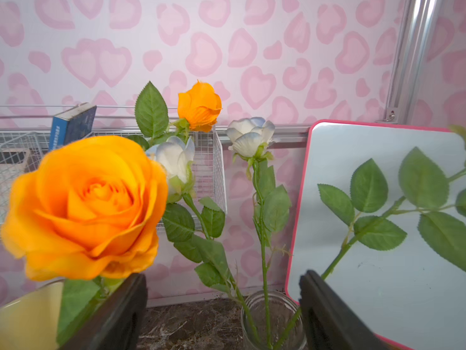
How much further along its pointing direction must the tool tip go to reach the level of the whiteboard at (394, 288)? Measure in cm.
17.8
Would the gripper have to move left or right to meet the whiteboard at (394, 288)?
right
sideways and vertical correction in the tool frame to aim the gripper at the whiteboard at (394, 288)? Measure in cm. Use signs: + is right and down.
[30.2, 25.8]
